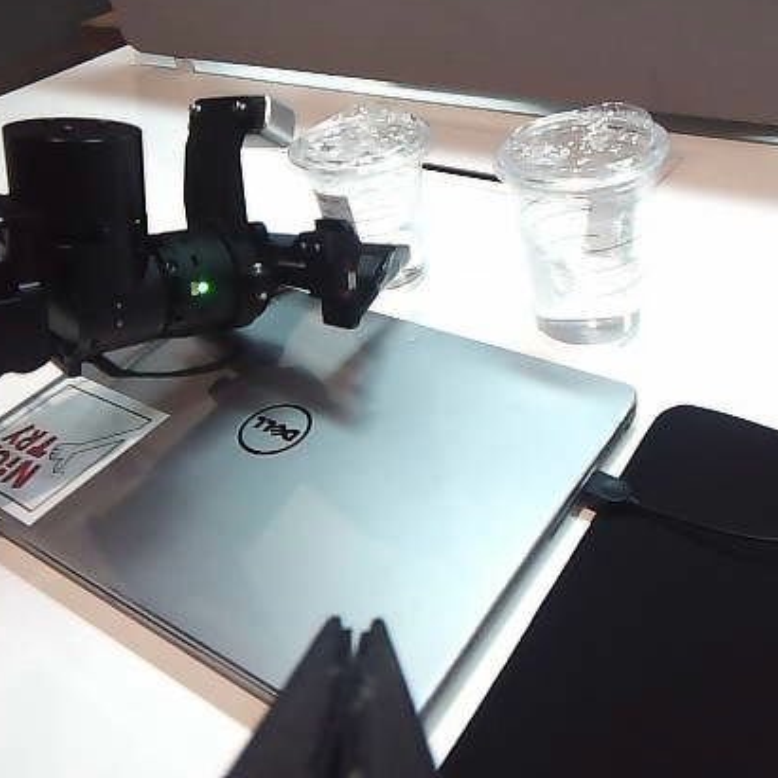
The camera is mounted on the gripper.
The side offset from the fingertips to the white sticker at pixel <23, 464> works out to 222 millimeters left.
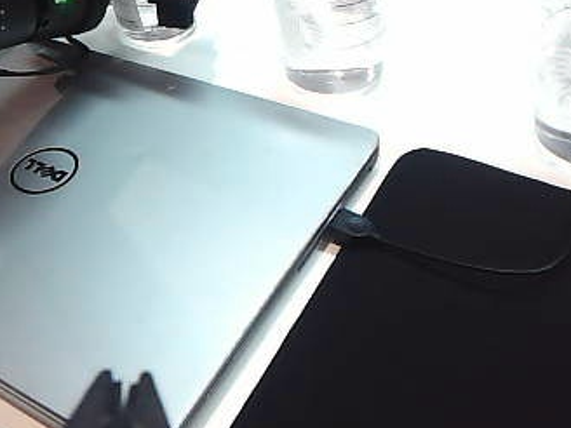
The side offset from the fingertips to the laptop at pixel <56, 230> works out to 74 millimeters left.
